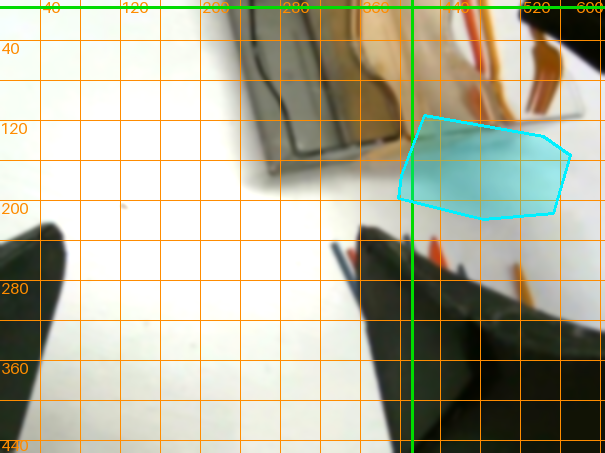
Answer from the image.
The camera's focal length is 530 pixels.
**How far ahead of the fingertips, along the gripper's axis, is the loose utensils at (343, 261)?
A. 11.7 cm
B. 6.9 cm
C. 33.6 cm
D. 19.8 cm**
A

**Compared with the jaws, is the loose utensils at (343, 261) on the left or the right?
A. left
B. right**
B

